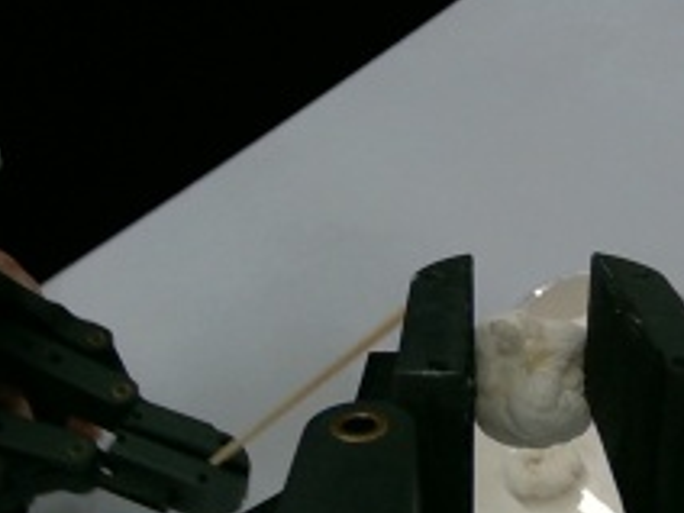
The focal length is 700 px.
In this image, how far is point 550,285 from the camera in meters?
0.276

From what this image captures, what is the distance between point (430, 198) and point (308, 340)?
104 millimetres

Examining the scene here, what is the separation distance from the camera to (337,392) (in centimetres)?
30.6

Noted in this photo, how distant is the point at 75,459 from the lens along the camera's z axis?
8.32 inches

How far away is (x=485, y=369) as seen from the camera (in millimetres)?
92

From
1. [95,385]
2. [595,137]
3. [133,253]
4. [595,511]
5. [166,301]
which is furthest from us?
[133,253]

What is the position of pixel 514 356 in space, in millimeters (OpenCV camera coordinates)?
(23, 13, 92)

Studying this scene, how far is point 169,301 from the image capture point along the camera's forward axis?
0.430 meters

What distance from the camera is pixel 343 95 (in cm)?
54.4

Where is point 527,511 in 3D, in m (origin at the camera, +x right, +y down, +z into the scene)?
(0.060, 0.082, 0.218)

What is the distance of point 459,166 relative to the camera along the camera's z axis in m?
0.392

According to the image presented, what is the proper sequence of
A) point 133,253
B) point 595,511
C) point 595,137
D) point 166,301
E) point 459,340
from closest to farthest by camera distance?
point 459,340 → point 595,511 → point 595,137 → point 166,301 → point 133,253

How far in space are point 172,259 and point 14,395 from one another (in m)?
0.233

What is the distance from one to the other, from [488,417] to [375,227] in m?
0.297

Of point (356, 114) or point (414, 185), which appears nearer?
point (414, 185)

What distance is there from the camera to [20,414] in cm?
23.9

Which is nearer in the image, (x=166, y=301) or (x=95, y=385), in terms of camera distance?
(x=95, y=385)

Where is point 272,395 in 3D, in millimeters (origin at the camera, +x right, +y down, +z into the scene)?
(-29, 62, 325)

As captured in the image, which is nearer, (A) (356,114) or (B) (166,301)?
(B) (166,301)

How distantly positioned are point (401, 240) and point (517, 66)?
0.167 m

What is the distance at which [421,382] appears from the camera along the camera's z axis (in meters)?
0.074

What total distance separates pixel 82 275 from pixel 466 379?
473 millimetres

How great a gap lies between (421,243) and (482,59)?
19.2cm
